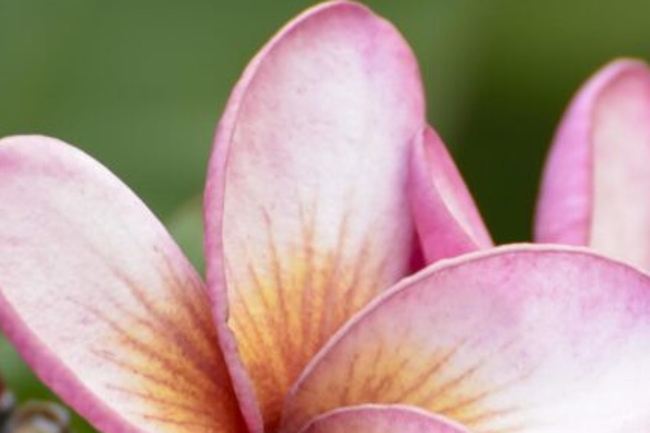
Operator: Find the distance between the pink petal seen at (309, 193) and the flower cluster seen at (462, 418). (Unit: mm)
Robot: I get 29 mm.
Operator: How far away from the viewer does the flower cluster sit? (Unit: mm)
Robot: 260 mm, roughly.
Operator: What's the range from the camera to the pink petal seen at (309, 193)? (Unit: mm)
Robot: 272 mm, roughly.
Operator: What's the range from the camera to the spot at pixel (116, 232)? (Unit: mm)
Robot: 260 mm or so.
Operator: Give me the range from the camera to the spot at pixel (537, 323). (Unit: mm)
Robot: Approximately 258 mm.
Operator: Could you work out the distance between the spot at pixel (537, 323) and the spot at pixel (116, 232)? (Unit: mm)
Robot: Somewhere around 40 mm.
Operator: Where along the depth axis is the spot at pixel (301, 313), counting from the camera? (Unit: mm)
Robot: The depth is 271 mm.
